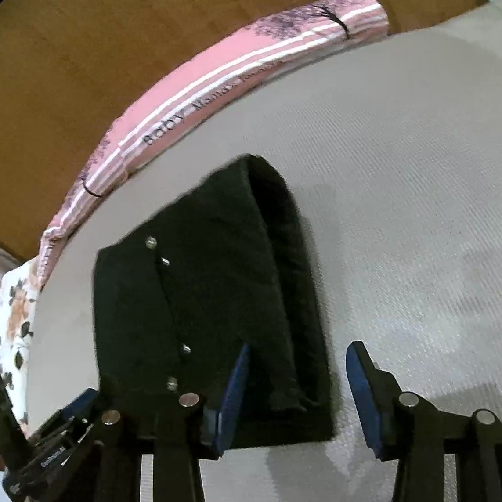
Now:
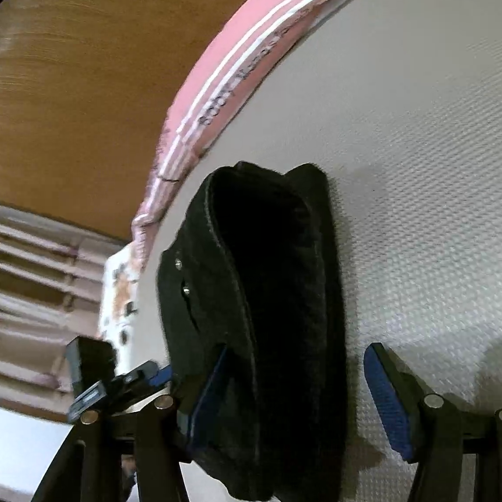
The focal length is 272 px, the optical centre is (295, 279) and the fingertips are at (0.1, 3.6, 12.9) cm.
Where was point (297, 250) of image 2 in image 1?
[286, 249]
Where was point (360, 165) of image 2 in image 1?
[310, 184]
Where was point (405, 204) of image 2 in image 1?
[353, 216]
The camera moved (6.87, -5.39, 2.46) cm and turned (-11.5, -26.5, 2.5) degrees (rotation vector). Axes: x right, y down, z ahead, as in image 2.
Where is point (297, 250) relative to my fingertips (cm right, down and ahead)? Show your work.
Same point in image 1: (286, 249)
Lens distortion: small
Without the rotation = (286, 249) rotated by (11.5, 26.5, -2.5) degrees = (420, 182)
Disparity in x = 420 - 297 = 123 px
Pixels from centre = 420 - 295 = 125 px
Depth = (focal length × move right - pixels from centre × move ahead) / disparity = (272 × 6.87 - 125 × 2.46) / 123 = (1868.64 - 307.5) / 123 = 1561.14 / 123 = 12.7 cm
Right of the camera = (x - centre x) × depth / focal length = (297 - 295) × 12.7 / 272 = 0.1 cm
Down from the camera = (y - centre y) × depth / focal length = (250 - 279) × 12.7 / 272 = -1.4 cm
Offset = (right, down, depth) - fingertips = (0.1, -1.4, 12.7) - (0.1, 3.6, 12.9) = (0.0, -5.0, -0.2) cm
If I closed now, would that point be between the fingertips? no
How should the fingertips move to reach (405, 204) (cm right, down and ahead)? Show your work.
Same point in image 1: (353, 216)
Lens distortion: noticeable, but triangulation still works here
Without the rotation = (353, 216) rotated by (11.5, 26.5, -2.5) degrees = (520, 121)
Disparity in x = 520 - 405 = 115 px
Pixels from centre = 520 - 295 = 225 px
Depth = (focal length × move right - pixels from centre × move ahead) / disparity = (272 × 6.87 - 225 × 2.46) / 115 = (1868.64 - 553.5) / 115 = 1315.14 / 115 = 11.4 cm
Right of the camera ≈ 5.1 cm
Down from the camera ≈ -3.5 cm
Offset = (right, down, depth) - fingertips = (5.1, -3.5, 11.4) - (0.1, 3.6, 12.9) = (5.0, -7.1, -1.5) cm
If I closed now, would that point be between the fingertips? no
